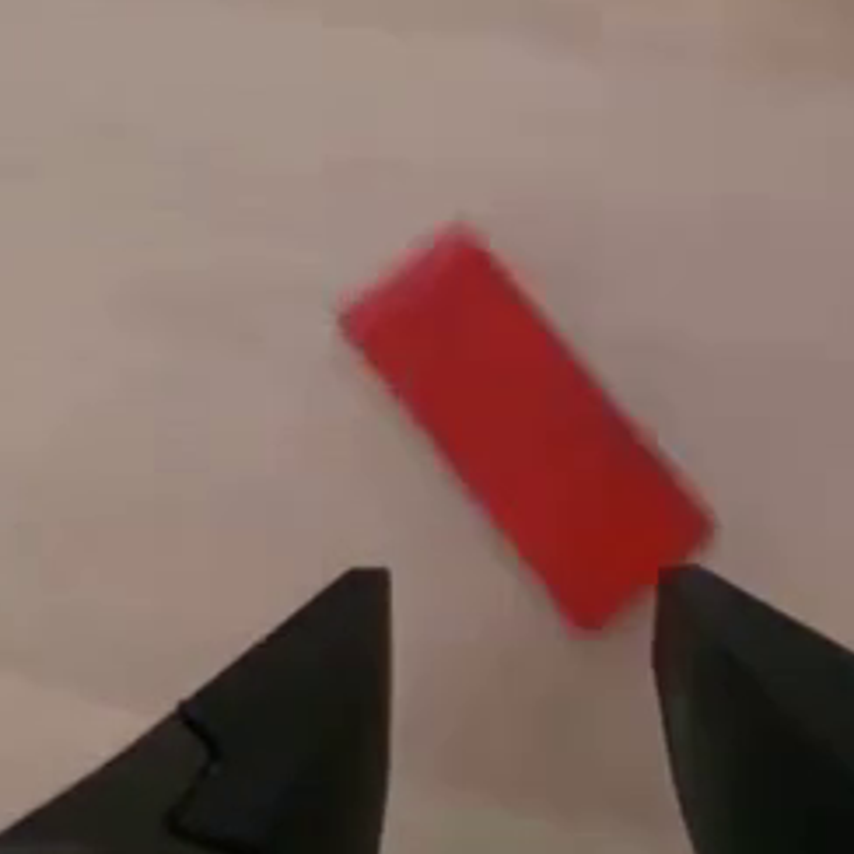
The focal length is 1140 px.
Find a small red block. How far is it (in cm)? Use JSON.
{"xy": [530, 432], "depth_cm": 13.4}
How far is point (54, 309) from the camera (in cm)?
14.7
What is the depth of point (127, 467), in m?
0.141
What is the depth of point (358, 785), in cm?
8.4
